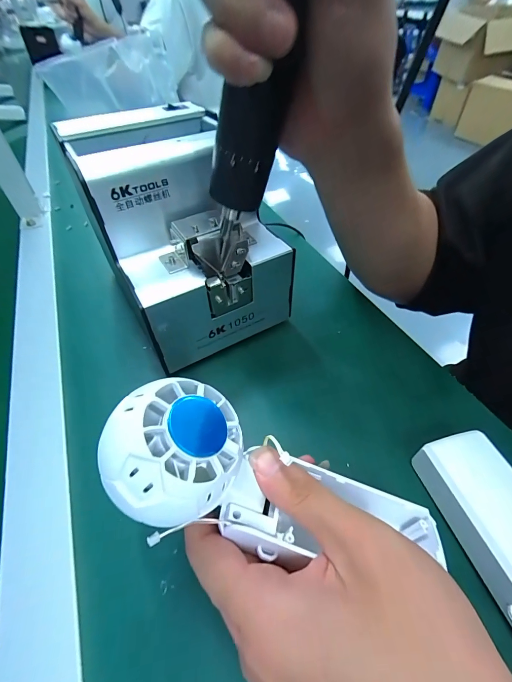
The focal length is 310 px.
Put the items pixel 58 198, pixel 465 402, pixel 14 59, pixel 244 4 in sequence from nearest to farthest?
pixel 244 4 → pixel 465 402 → pixel 58 198 → pixel 14 59

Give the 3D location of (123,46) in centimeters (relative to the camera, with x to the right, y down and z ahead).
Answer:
(-15.7, -35.1, 37.4)

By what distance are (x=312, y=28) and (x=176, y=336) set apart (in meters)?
0.18

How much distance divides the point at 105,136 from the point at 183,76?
102.0cm

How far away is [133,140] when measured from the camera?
0.26 metres

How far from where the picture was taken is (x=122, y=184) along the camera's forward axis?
0.661ft

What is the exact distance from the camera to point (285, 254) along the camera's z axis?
24.3cm

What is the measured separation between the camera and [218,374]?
0.890 feet

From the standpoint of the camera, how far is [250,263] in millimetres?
235

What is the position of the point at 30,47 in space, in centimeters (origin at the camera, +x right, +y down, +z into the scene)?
(-71.8, -93.5, 100.0)

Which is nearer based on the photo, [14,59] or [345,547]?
[345,547]

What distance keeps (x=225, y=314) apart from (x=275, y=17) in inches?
6.65

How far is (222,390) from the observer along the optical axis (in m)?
0.27

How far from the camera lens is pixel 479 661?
0.11m

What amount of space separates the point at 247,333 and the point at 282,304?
0.04 m

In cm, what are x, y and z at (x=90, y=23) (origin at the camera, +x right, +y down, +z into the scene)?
(-50.7, -97.8, 96.5)

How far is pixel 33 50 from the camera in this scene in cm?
100.8

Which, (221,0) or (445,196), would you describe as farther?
(445,196)

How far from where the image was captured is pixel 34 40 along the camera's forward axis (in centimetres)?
98.6

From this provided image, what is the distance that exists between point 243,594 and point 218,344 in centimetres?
18.0

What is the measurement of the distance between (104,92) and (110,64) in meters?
0.05

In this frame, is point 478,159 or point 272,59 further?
point 478,159

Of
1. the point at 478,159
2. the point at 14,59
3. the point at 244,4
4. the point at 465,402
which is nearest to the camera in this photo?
the point at 244,4
